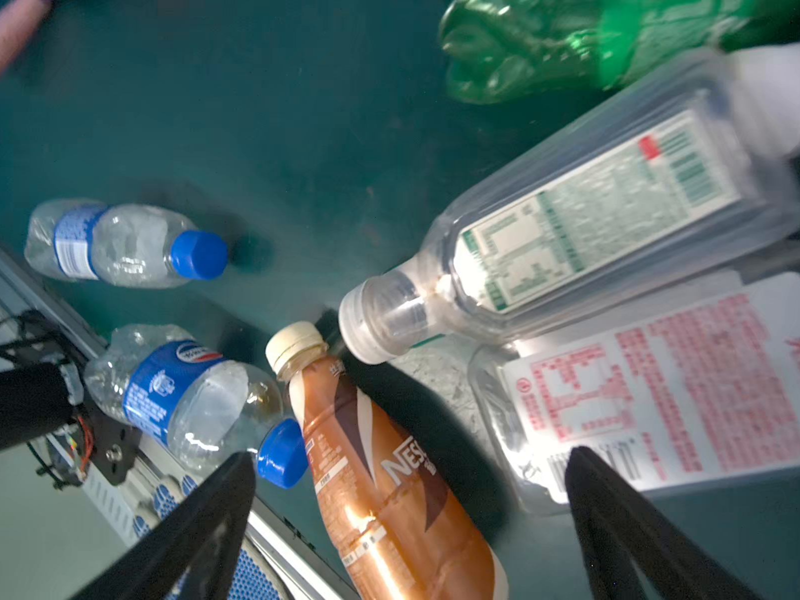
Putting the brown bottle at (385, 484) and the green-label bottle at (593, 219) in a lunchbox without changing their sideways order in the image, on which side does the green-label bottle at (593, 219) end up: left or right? right
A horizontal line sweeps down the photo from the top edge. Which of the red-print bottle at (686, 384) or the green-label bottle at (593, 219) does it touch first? the green-label bottle
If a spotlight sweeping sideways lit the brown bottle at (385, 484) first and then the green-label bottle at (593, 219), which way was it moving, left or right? right
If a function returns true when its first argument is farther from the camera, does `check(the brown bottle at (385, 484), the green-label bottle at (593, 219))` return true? yes
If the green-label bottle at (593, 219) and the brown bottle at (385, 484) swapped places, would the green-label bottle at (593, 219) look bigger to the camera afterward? no
